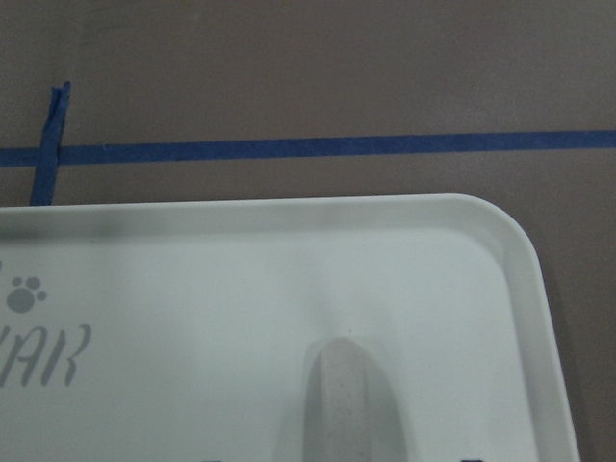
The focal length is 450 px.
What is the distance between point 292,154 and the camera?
0.21 metres

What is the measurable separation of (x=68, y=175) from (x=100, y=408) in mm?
105

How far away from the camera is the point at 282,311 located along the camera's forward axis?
0.19 m

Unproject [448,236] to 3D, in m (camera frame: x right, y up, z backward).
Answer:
(0.062, -0.001, -0.198)

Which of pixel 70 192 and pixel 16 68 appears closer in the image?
pixel 70 192

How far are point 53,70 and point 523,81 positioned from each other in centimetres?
23.9

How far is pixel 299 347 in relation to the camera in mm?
182

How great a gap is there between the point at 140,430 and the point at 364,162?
0.15 m

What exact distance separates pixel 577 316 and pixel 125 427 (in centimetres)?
18.9

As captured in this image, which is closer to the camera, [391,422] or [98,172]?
[391,422]

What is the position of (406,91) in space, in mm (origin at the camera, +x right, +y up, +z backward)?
(49, 71, -225)

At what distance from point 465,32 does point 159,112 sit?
0.539 ft

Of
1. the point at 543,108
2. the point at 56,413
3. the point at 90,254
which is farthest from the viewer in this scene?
the point at 543,108

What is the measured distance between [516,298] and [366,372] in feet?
0.23

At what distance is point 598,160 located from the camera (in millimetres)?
213

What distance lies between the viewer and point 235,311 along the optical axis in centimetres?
18.6

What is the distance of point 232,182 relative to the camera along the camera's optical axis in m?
0.21

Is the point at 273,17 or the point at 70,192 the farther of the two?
the point at 273,17

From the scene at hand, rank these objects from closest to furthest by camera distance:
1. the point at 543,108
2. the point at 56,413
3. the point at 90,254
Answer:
the point at 56,413
the point at 90,254
the point at 543,108

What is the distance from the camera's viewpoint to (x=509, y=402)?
0.577 ft

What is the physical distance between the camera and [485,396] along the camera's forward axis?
17.7 centimetres

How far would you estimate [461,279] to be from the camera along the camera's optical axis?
0.630 feet

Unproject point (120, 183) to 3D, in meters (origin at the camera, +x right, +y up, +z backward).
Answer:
(-0.087, 0.023, -0.207)
